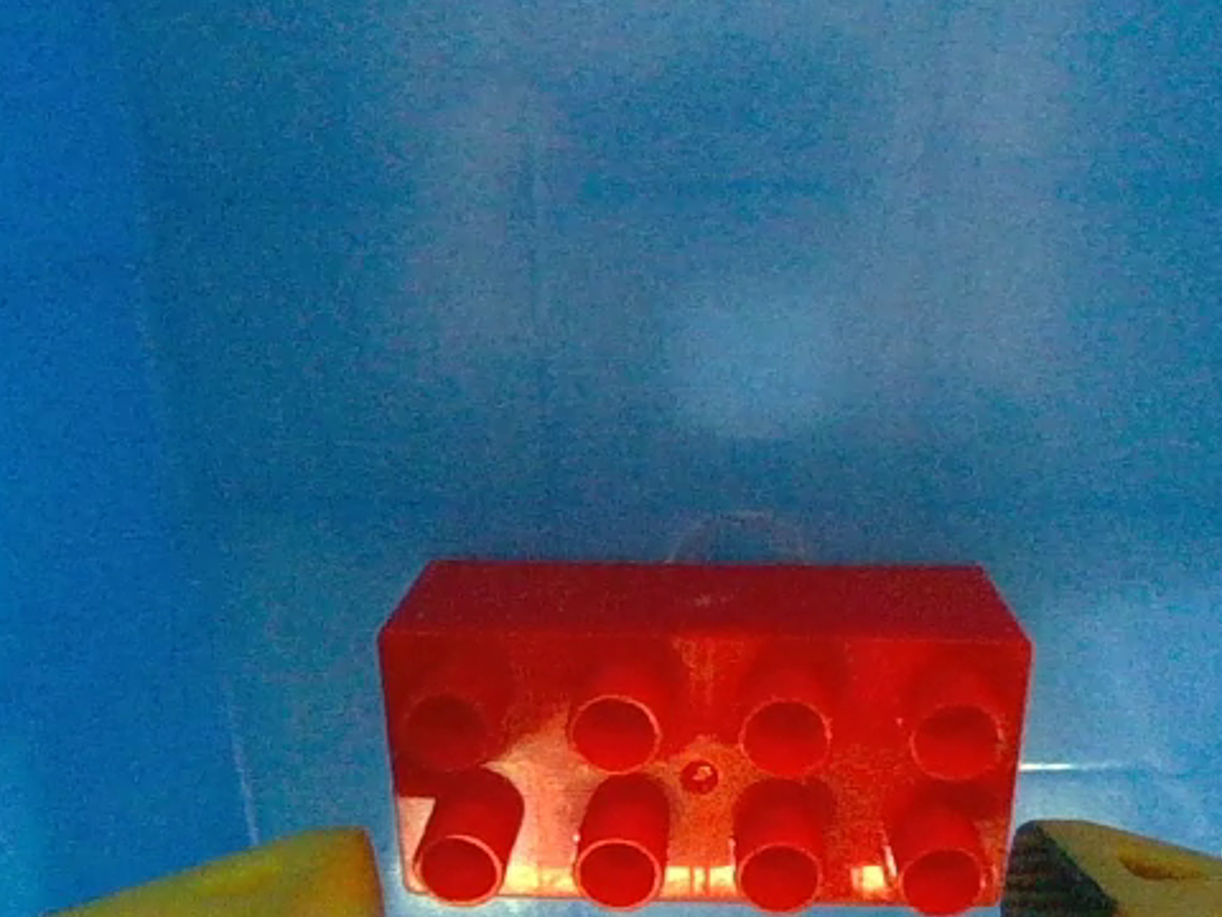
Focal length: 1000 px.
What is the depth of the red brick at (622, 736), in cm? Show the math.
Physical size ≈ 6.4 cm
Edge pixels: (389, 732), (1022, 743)
Size in pixels = sqrt((1022 - 389)^2 + (743 - 732)^2) = 633 px
Depth = focal length * physical size / size in pixels = 1000 * 6.4 / 633 = 10.1 cm
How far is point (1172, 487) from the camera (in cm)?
11.2
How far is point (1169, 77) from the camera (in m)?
0.098
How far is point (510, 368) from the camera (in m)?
0.110
